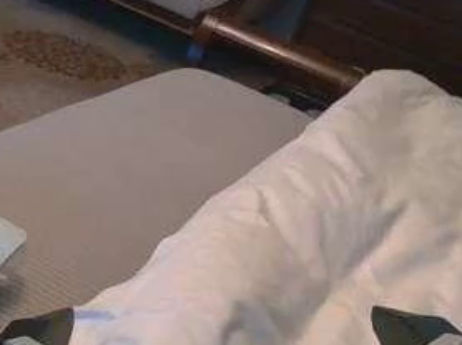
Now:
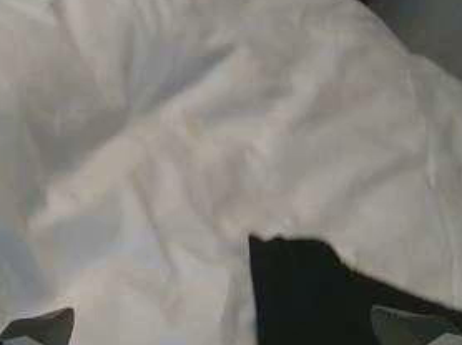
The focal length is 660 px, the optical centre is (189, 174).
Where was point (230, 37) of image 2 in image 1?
[401, 193]
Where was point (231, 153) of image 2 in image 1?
[419, 302]
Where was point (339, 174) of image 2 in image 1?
out of view
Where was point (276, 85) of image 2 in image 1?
[450, 230]
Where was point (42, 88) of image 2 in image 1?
[270, 281]
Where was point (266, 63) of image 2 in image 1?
[437, 212]
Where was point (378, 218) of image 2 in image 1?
out of view
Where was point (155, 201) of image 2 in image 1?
out of view
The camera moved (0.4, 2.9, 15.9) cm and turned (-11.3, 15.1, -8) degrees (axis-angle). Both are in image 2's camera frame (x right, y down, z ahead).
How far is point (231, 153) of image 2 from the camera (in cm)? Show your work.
In image 1: (419, 302)
Lens distortion: small
Without the rotation = (419, 302) rotated by (11.3, -15.1, 8) degrees = (224, 184)
Shift in y = 184 - 153 = 31 px
Pixels from centre = 184 - 174 = 10 px
Depth = (focal length * move down - pixels from centre * move ahead) / shift = (660 * 2.9 - 10 * 15.9) / 31 = (1914 - 159) / 31 = 1755 / 31 = 56.6 cm
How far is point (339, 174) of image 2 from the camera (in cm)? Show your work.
In image 1: out of view, so can't triangulate
Depth ≈ 64.0 cm
